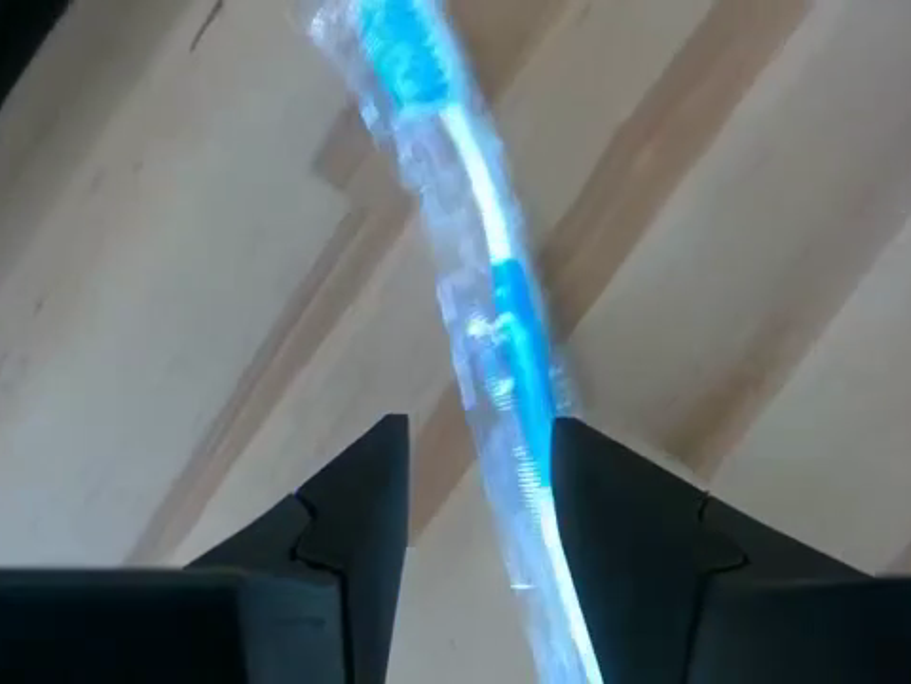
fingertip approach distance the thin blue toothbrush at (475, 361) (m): 0.03
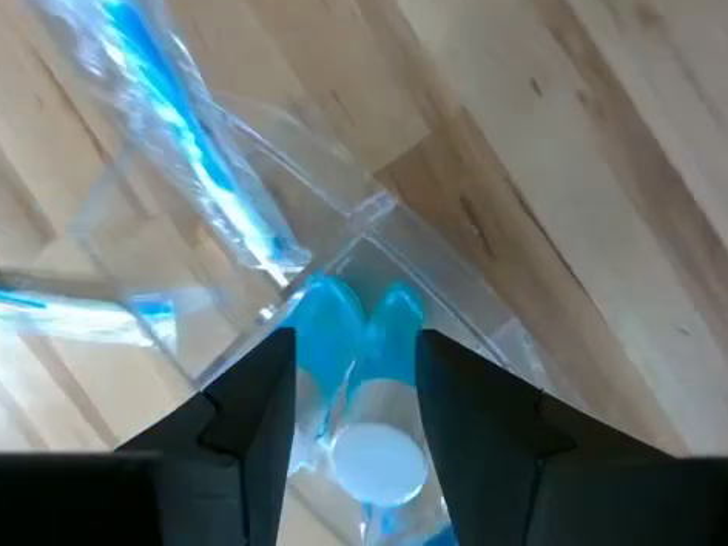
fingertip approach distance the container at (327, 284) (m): 0.09
